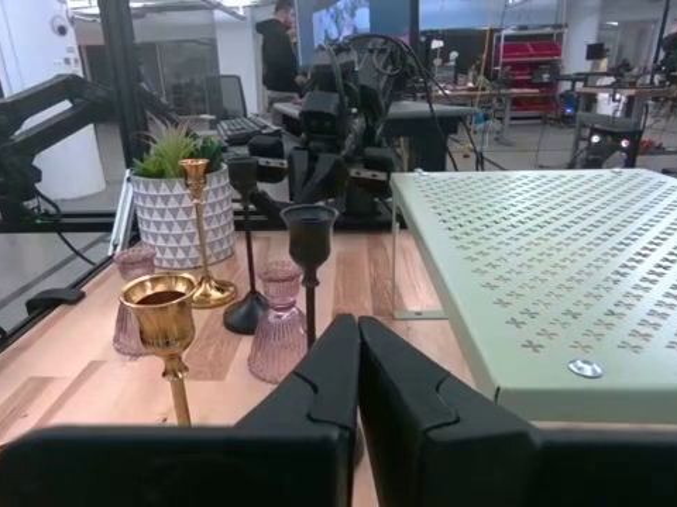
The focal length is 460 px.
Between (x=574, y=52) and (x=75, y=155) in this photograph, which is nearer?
(x=75, y=155)

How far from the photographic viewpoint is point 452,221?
0.972ft

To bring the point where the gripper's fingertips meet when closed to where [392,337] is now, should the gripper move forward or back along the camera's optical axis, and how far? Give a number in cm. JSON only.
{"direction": "back", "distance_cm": 2.1}

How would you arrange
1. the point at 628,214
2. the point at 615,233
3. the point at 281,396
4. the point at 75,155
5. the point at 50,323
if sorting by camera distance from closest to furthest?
the point at 281,396, the point at 615,233, the point at 628,214, the point at 50,323, the point at 75,155

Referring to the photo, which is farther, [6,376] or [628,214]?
[6,376]

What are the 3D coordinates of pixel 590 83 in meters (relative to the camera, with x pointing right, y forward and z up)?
(2.039, 3.823, 1.381)

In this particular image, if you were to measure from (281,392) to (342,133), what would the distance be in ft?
1.692

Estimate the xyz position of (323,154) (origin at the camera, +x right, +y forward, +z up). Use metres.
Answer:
(-0.019, 0.556, 0.120)

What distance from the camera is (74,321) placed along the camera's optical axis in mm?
476

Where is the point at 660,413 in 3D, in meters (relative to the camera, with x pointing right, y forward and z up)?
(0.095, 0.140, -0.047)

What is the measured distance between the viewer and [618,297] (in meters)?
0.196

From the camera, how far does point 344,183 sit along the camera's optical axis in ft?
1.868

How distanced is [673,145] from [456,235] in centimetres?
521.1

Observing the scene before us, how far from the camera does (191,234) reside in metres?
0.593

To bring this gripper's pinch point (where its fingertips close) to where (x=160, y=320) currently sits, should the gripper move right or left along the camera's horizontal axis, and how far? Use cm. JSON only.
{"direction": "left", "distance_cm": 8.0}

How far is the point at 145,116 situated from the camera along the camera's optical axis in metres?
0.698

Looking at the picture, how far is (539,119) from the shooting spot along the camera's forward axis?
389.1 cm

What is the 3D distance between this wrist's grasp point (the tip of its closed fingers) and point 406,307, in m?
0.402

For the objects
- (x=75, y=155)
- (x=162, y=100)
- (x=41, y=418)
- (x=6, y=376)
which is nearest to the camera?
(x=41, y=418)

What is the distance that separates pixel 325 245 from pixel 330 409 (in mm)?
202

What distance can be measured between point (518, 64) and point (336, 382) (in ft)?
13.763

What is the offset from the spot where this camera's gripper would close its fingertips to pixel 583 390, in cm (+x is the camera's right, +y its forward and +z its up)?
(6.7, 2.8, -2.1)

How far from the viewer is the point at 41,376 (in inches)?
15.22

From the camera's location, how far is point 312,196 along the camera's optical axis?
54.5 centimetres

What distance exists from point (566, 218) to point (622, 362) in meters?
0.172

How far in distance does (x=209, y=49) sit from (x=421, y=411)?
4015 mm

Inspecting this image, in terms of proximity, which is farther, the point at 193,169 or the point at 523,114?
the point at 523,114
